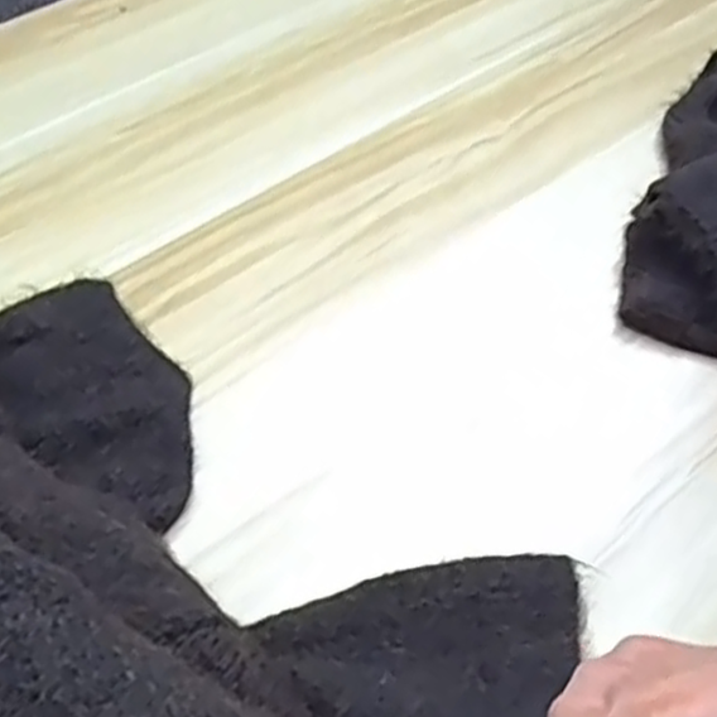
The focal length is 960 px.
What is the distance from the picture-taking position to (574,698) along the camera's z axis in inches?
11.99

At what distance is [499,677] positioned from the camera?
0.57m

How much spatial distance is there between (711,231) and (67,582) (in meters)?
0.50

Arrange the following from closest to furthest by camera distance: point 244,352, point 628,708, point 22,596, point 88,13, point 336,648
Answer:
point 628,708, point 22,596, point 336,648, point 244,352, point 88,13

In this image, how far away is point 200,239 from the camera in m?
0.75

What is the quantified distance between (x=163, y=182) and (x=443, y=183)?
238 mm

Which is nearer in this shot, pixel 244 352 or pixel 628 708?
pixel 628 708

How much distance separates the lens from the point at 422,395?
0.74 m

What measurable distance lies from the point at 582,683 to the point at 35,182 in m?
0.63

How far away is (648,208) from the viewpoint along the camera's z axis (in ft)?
2.40

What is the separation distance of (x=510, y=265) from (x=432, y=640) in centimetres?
33.0

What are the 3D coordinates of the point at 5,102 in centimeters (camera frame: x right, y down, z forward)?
(-30.7, -22.4, 85.3)

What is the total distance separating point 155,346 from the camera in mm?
704

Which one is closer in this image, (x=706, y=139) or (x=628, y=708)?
(x=628, y=708)

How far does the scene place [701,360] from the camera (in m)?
0.71

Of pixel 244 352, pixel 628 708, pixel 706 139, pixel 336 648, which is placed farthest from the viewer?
pixel 706 139

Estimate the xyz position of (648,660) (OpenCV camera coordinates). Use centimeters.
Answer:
(9.3, 9.7, 30.8)

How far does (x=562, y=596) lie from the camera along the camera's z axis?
23.24 inches

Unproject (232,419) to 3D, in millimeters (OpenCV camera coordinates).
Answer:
(-91, 44, 712)

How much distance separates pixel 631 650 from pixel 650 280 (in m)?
0.45

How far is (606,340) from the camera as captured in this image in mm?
738

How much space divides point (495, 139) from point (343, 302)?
0.689 feet

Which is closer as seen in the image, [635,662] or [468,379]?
[635,662]
